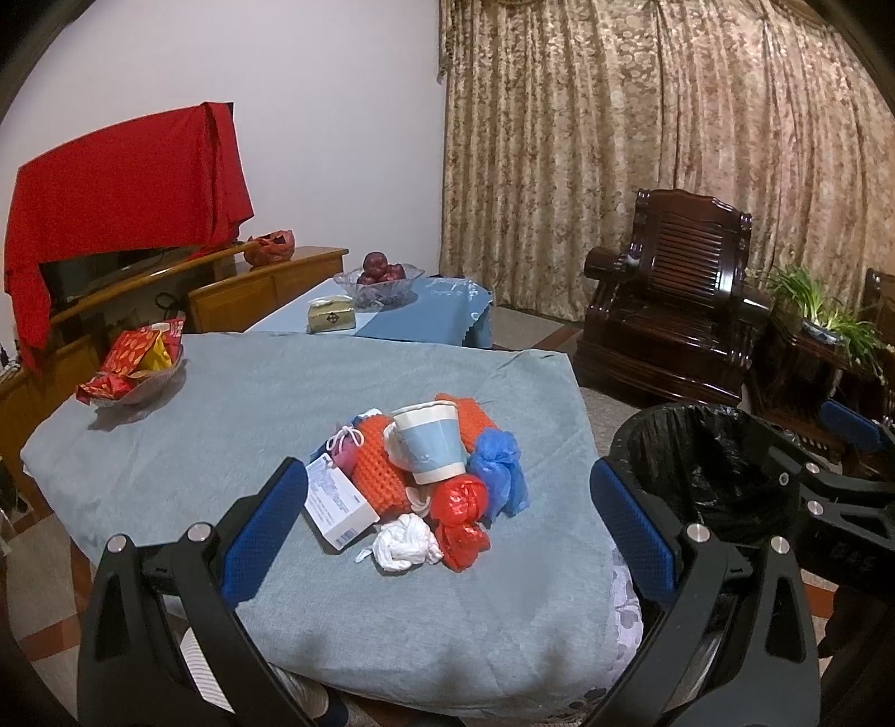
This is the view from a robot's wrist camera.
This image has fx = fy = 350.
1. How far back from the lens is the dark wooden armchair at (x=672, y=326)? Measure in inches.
~50.1 inches
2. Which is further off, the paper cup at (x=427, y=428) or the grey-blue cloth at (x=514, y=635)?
The paper cup
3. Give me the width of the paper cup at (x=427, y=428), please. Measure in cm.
~5.8 centimeters
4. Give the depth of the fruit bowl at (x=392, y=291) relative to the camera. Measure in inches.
~35.9 inches
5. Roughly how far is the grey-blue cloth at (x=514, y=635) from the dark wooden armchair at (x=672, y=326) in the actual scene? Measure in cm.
~145.7 centimeters
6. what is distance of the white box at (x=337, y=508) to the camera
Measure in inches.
~11.5 inches
